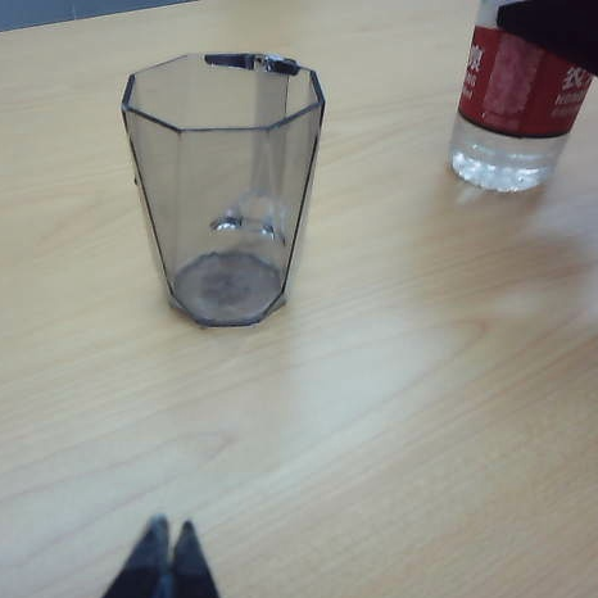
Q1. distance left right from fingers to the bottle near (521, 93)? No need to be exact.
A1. Around 17 centimetres right.

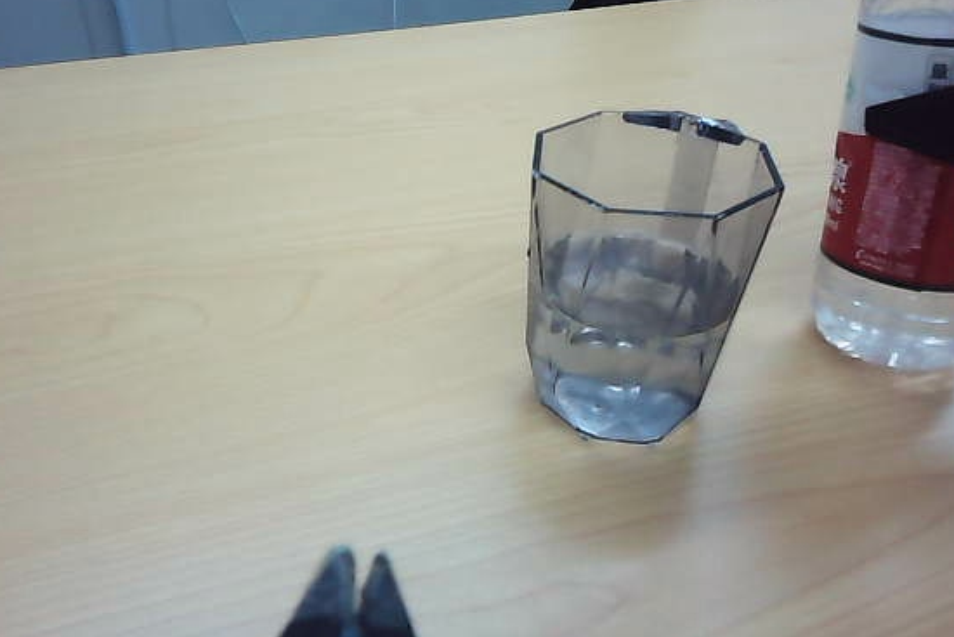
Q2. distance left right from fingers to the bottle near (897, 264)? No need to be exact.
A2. Around 17 centimetres right.

